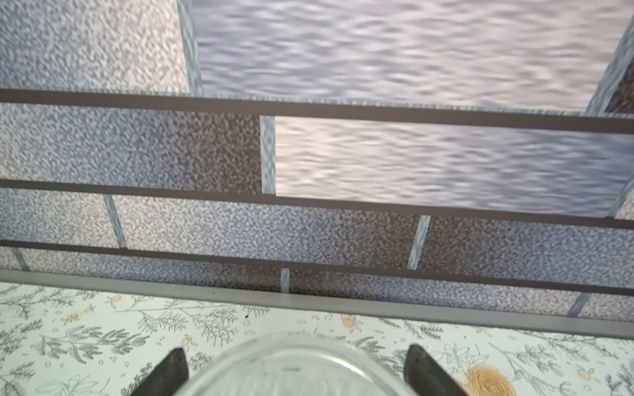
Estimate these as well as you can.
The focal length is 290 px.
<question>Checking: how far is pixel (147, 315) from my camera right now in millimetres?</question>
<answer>300</answer>
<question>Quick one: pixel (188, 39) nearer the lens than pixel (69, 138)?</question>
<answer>yes</answer>
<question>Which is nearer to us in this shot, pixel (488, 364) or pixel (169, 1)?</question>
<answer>pixel (169, 1)</answer>
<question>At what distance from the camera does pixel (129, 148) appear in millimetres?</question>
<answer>283</answer>
